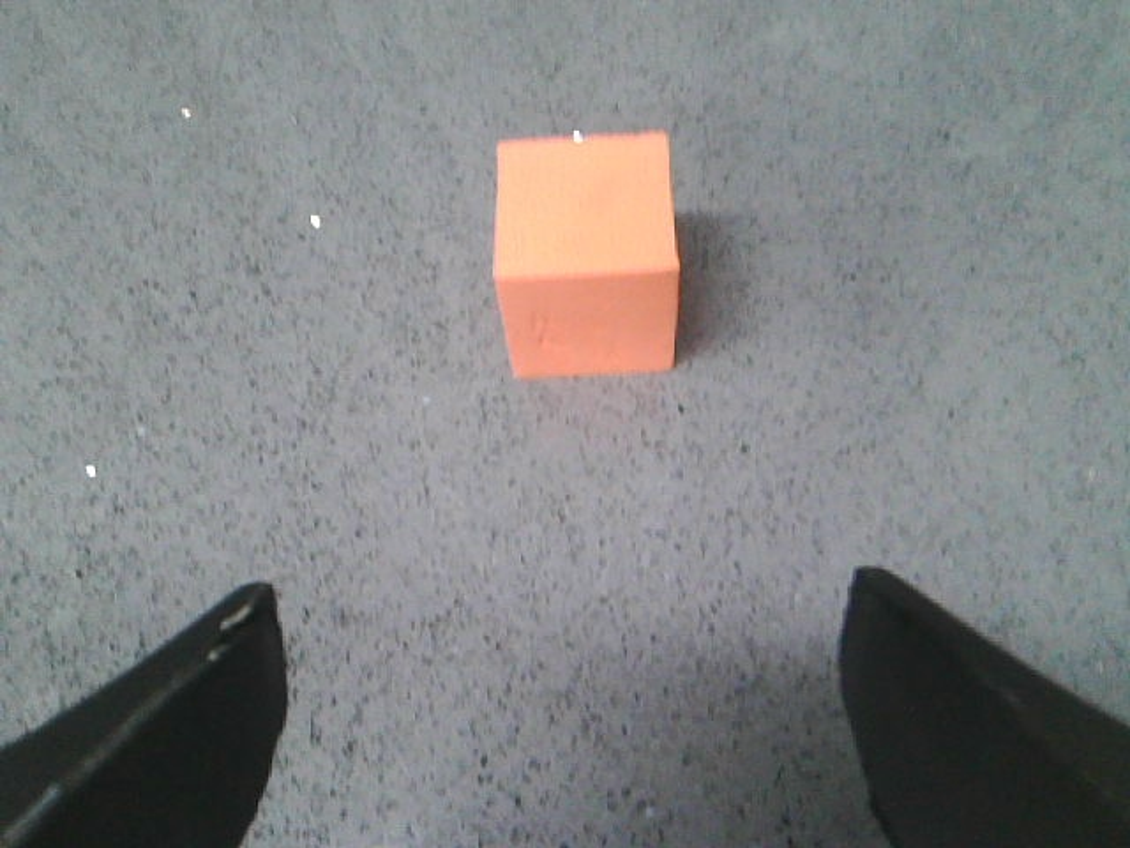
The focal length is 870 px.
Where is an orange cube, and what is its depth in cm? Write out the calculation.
Pixel: (587, 255)
Edge pixels: (579, 134), (592, 373)
Span in the image = √((592 − 579)² + (373 − 134)²) = 239 px
Actual span ≈ 8.4 cm
Depth = focal length × actual span / span in the image = 870 × 8.4 / 239 = 30.6 cm
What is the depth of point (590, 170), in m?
0.297
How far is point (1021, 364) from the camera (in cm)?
31.7
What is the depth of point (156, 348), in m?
0.348
